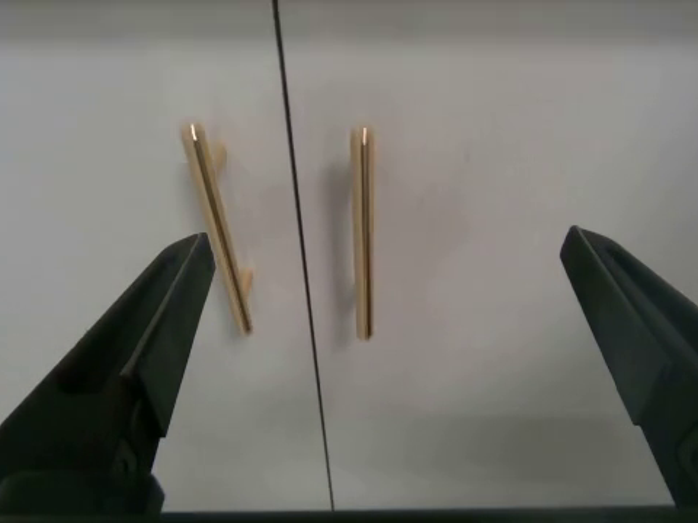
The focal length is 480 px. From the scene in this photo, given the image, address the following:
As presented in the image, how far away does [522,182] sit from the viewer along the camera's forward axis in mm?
239

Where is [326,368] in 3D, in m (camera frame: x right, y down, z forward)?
(-0.017, 0.080, 0.357)

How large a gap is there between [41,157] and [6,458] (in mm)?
215

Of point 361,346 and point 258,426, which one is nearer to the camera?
point 361,346

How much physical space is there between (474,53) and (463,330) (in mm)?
184

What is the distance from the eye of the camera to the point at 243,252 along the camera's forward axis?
10.94 inches

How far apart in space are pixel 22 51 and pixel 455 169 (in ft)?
0.651

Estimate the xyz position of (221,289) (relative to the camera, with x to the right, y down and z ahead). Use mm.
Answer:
(-81, 18, 302)

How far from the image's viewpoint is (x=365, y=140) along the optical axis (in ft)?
0.696

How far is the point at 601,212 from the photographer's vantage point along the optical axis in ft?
0.819

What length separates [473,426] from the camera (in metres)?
0.410

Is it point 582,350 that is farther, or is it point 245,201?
point 582,350

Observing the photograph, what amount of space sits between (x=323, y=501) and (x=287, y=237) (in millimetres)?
393

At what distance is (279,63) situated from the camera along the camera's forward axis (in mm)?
202

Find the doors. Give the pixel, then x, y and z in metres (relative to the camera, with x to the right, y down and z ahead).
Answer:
[516,146], at (0.080, -0.055, 0.224)

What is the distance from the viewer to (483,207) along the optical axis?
250 mm

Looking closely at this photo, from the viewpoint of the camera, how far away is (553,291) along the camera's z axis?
292mm
